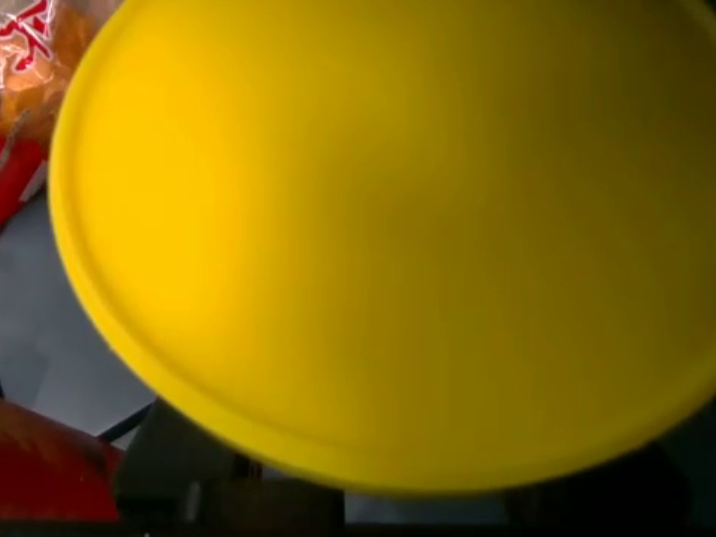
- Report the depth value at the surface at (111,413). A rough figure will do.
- ~237 mm
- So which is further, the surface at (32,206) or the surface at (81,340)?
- the surface at (32,206)
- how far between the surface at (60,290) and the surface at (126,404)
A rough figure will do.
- ~86 mm
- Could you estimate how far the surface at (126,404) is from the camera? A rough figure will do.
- ~240 mm
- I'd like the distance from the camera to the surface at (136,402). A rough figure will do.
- ~241 mm
